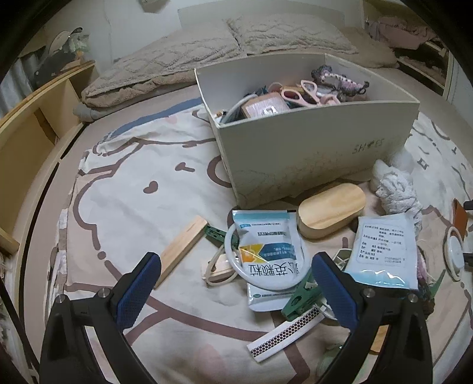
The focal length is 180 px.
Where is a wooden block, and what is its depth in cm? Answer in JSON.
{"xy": [188, 237], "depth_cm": 18.9}
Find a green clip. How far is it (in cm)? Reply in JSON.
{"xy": [304, 297], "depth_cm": 11.7}
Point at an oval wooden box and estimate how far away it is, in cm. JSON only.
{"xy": [327, 211], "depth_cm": 16.4}
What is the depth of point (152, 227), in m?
0.21
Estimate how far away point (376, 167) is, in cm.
16.8
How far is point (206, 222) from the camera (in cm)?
19.8
